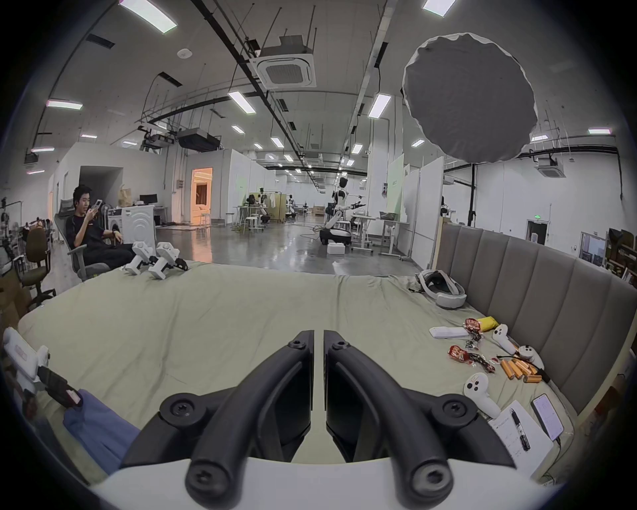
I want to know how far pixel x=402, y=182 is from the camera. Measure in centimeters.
342.3 cm
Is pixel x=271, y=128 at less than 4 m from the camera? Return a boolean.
false
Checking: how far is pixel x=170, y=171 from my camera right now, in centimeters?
526.9 cm
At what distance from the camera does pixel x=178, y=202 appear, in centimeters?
589.0 cm
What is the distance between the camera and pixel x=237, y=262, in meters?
2.824 m
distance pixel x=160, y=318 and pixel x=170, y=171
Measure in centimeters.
783.6 cm
